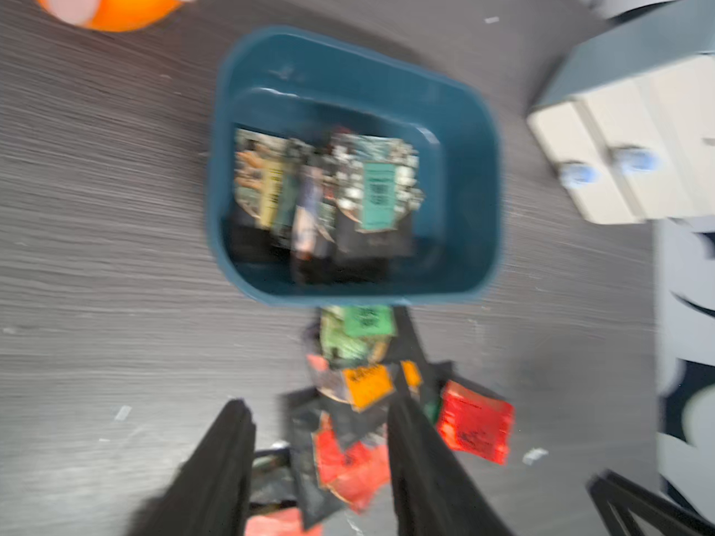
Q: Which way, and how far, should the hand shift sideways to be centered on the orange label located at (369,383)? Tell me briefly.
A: Something like 47 millimeters right.
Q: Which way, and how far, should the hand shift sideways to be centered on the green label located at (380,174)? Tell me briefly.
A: Something like 54 millimeters right.
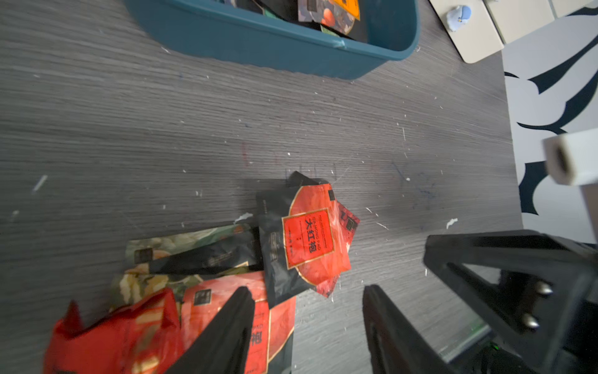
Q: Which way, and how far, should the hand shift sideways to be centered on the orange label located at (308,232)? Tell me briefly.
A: Something like 5 millimeters right.
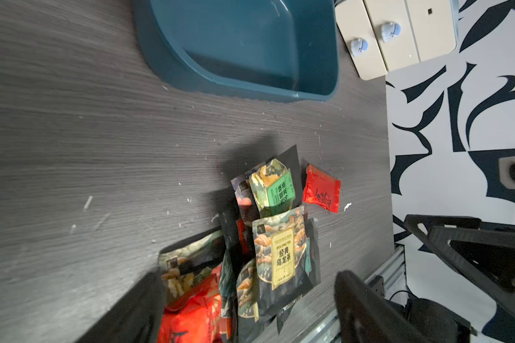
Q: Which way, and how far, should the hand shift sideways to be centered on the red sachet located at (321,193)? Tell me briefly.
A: Something like 123 millimeters right.
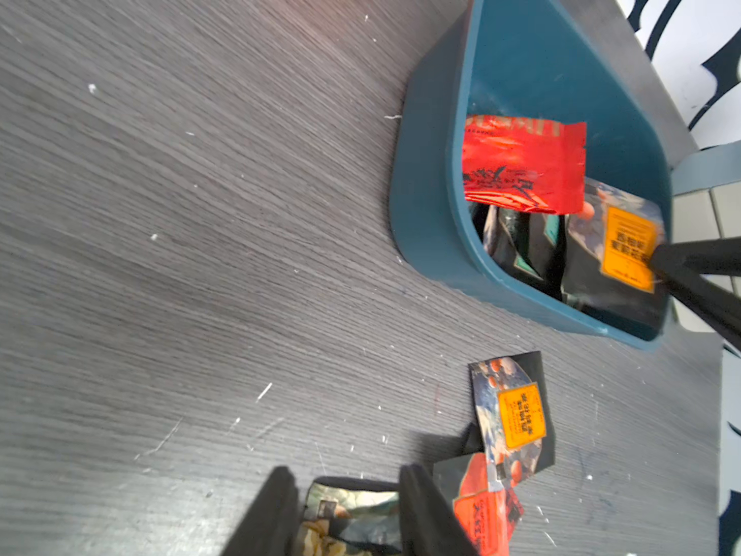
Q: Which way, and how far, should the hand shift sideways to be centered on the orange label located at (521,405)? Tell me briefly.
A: Something like 134 millimeters right.
